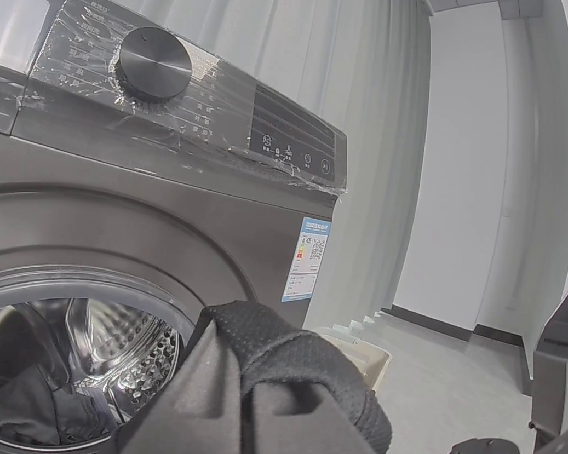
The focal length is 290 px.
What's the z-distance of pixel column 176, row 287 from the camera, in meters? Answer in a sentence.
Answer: The depth of pixel column 176, row 287 is 0.260 m.
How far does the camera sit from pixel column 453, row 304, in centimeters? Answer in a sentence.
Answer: From the viewpoint of this photo, pixel column 453, row 304 is 216.6 cm away.
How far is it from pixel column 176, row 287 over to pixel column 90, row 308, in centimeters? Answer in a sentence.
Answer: The segment joining pixel column 176, row 287 and pixel column 90, row 308 has a length of 33.6 cm.
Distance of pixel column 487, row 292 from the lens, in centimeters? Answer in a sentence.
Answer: Pixel column 487, row 292 sits 207.3 cm from the camera.
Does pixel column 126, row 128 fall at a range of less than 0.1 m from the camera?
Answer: no
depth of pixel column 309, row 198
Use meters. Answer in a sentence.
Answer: From where the picture was taken, pixel column 309, row 198 is about 0.351 m away.
